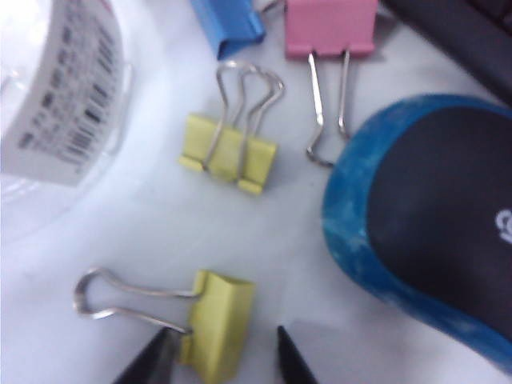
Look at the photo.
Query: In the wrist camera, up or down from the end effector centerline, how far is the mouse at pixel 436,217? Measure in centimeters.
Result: 3.8 up
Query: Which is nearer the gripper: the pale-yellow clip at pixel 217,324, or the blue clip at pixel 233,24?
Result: pale-yellow clip
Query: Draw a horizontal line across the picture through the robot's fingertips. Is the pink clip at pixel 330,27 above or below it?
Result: above
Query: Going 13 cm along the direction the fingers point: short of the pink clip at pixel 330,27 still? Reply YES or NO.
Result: NO
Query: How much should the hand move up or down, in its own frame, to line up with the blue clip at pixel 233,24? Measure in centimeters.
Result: 6.8 up
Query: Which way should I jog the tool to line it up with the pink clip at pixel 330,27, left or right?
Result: right
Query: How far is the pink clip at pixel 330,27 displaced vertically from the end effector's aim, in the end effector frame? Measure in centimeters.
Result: 6.7 up
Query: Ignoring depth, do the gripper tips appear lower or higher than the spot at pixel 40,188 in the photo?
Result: lower
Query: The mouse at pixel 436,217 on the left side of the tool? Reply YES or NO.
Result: NO
